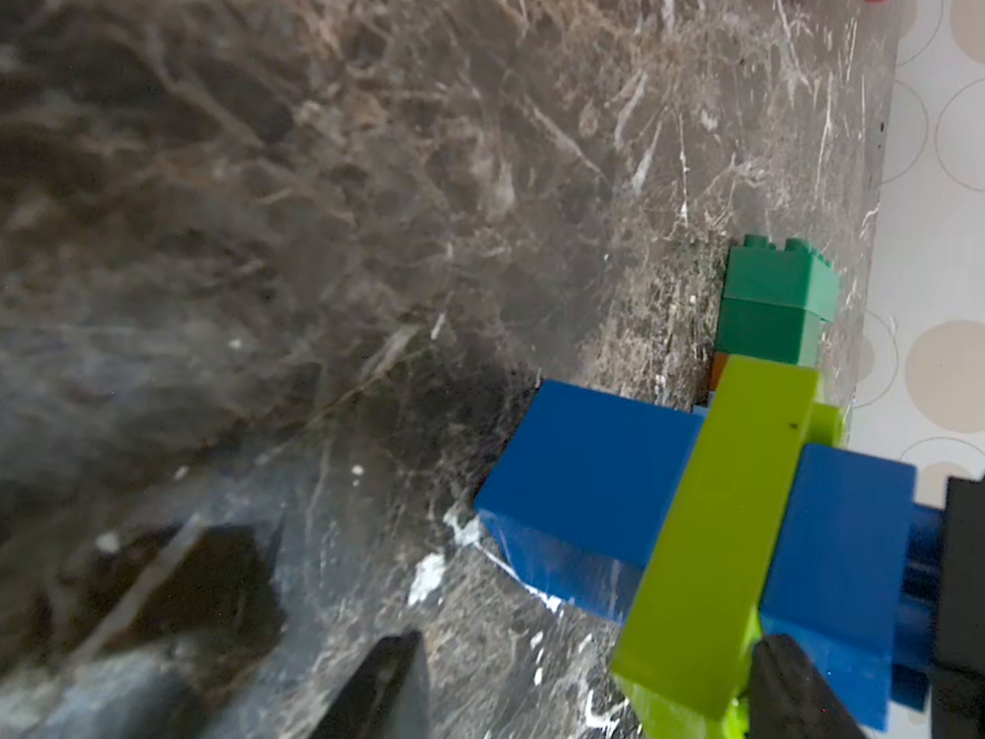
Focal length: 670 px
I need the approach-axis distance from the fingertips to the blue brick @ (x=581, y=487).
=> 3.7 centimeters.
